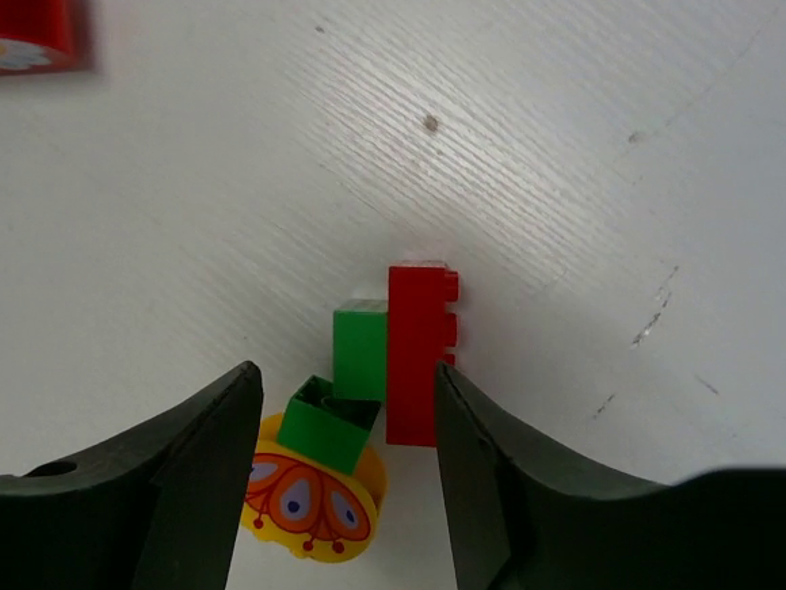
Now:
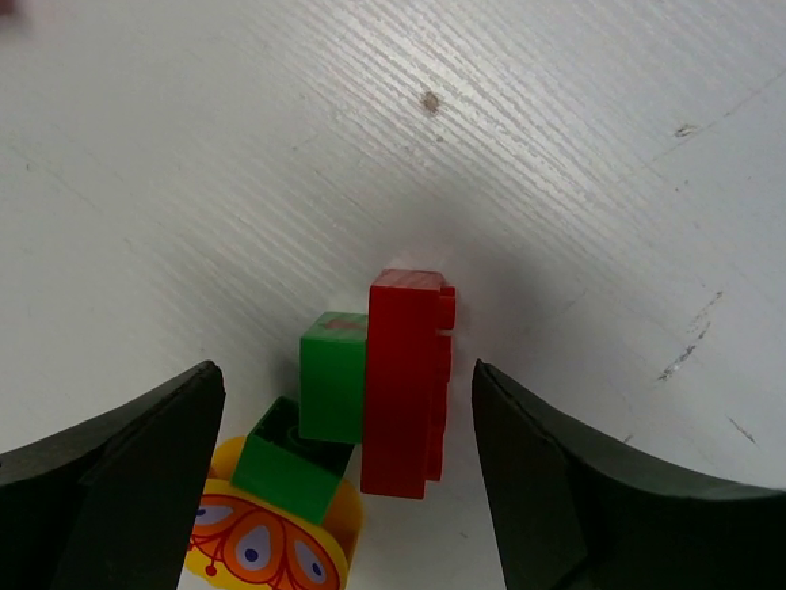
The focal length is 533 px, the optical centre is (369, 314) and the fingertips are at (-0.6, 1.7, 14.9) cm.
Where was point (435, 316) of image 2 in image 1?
[442, 295]
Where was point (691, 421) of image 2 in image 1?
[664, 378]
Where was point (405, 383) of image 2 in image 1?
[420, 346]
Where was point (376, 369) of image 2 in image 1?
[394, 341]
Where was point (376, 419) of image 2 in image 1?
[397, 378]
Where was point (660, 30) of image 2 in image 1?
[609, 59]
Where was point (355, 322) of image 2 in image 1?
[376, 304]
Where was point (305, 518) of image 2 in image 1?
[339, 470]
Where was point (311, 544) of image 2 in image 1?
[345, 493]
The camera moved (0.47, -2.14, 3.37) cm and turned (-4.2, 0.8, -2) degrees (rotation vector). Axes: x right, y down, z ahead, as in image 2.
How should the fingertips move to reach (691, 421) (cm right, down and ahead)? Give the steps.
Match in image 1: (664, 378)
Lens distortion: small
Without the rotation = (664, 378) rotated by (4.2, -0.8, 2) degrees = (651, 348)
Parallax in y = 348 − 421 = -73 px
Pixels from centre = 348 − 314 = 34 px
Depth = (focal length × move down − pixels from centre × move ahead) / parallax = (533 × (-2.14) − 34 × 3.37) / (-73) = (-1140.62 − 114.58) / (-73) = -1255.2 / (-73) = 17.2 cm
Right of the camera ≈ 10.5 cm
Down from the camera ≈ 3.5 cm
Offset = (right, down, depth) − fingertips = (10.5, 3.5, 17.2) − (-0.6, 1.7, 14.9) = (11.1, 1.8, 2.3) cm
Is that point where the fingertips would close? no
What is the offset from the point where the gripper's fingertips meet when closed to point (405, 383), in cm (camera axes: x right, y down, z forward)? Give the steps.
Match in image 1: (420, 346)
Lens distortion: small
Without the rotation = (420, 346) rotated by (4.2, -0.8, 2) degrees = (412, 309)
Parallax in y = 309 − 383 = -74 px
Pixels from centre = 309 − 314 = -5 px
Depth = (focal length × move down − pixels from centre × move ahead) / parallax = (533 × (-2.14) − (-5) × 3.37) / (-74) = (-1140.62 − (-16.85)) / (-74) = -1123.77 / (-74) = 15.2 cm
Right of the camera = (x − centre x) × depth / focal length = (405 − 369) × 15.2 / 533 = 1.0 cm
Down from the camera = (y − centre y) × depth / focal length = (383 − 314) × 15.2 / 533 = 2.0 cm
Offset = (right, down, depth) − fingertips = (1.0, 2.0, 15.2) − (-0.6, 1.7, 14.9) = (1.6, 0.3, 0.3) cm
Is that point where the fingertips would close? yes
